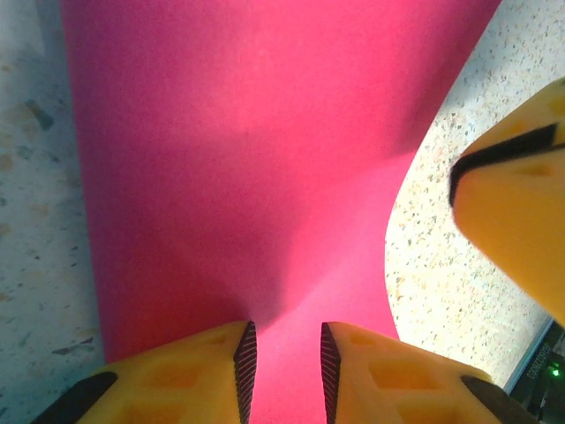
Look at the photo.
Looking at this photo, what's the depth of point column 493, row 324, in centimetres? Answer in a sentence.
Point column 493, row 324 has a depth from the camera of 23.2 cm.
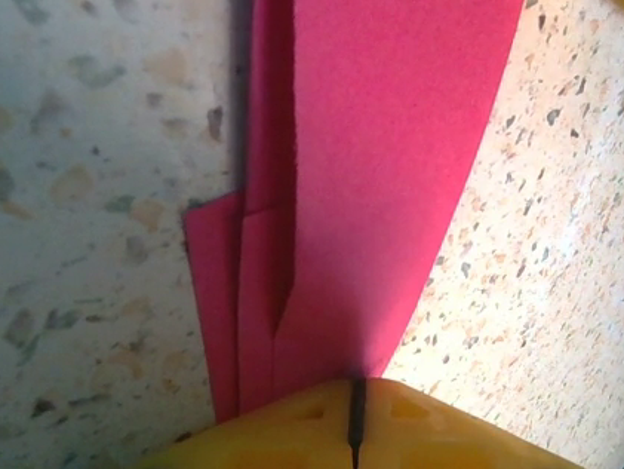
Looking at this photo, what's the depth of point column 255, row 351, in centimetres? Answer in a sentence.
Point column 255, row 351 has a depth from the camera of 7.4 cm.
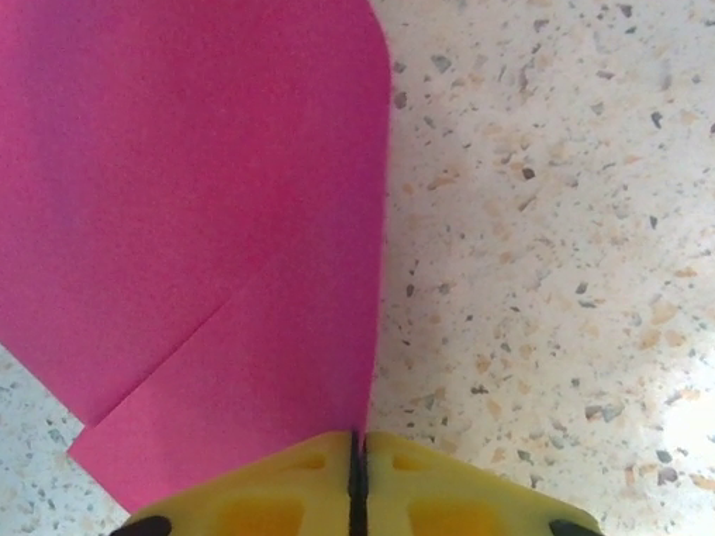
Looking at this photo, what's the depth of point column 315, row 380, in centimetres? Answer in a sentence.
Point column 315, row 380 has a depth from the camera of 11.1 cm.
